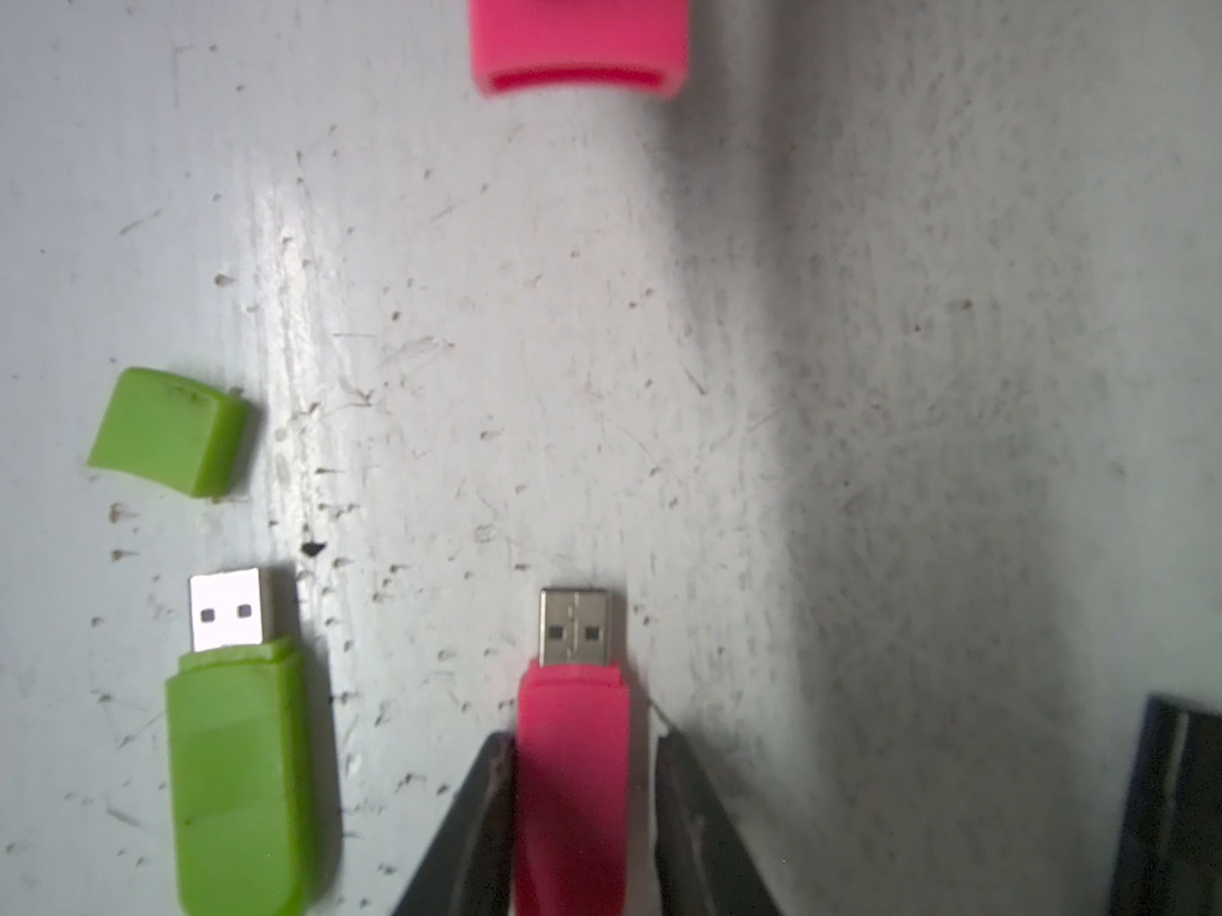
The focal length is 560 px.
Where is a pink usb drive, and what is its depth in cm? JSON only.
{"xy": [572, 17], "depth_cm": 4.5}
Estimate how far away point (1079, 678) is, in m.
0.104
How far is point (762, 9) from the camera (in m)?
0.109
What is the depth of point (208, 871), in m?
0.088
